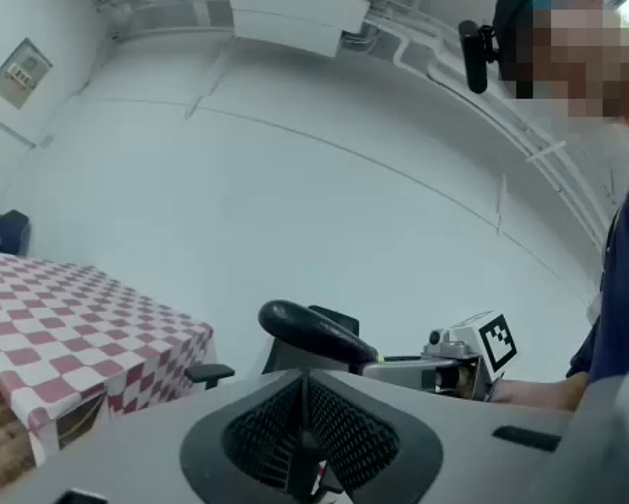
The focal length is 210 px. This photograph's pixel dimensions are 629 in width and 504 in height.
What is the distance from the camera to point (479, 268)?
138.5 cm

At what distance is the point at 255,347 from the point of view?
1112mm

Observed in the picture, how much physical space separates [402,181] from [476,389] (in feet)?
4.804

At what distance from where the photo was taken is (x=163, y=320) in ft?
2.805

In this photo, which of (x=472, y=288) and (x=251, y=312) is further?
(x=472, y=288)

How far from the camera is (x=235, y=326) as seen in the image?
1.117m

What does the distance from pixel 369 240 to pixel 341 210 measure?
0.253 metres

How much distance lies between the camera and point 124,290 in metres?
0.967

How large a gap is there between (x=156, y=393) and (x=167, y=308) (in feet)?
1.847

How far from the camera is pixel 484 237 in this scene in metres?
1.434

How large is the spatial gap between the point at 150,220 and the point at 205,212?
1.281ft

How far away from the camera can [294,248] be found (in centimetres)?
123.0

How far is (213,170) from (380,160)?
1137 millimetres

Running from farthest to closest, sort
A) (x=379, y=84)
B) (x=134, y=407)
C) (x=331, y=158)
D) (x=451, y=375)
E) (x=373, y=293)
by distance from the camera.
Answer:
(x=379, y=84) > (x=331, y=158) > (x=373, y=293) > (x=134, y=407) > (x=451, y=375)

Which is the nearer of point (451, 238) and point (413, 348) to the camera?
point (413, 348)

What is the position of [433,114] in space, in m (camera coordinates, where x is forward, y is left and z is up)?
(1.562, -1.059, 1.223)

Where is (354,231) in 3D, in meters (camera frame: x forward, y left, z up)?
(1.292, -0.246, 0.126)

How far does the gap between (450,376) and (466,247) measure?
157.0cm

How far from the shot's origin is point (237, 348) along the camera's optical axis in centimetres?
109.8

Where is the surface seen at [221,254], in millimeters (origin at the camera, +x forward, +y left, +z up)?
(1171, 546, -9)

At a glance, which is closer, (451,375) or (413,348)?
(451,375)

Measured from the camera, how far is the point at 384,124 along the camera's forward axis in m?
1.464

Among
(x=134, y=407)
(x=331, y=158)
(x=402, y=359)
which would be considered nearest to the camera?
(x=402, y=359)
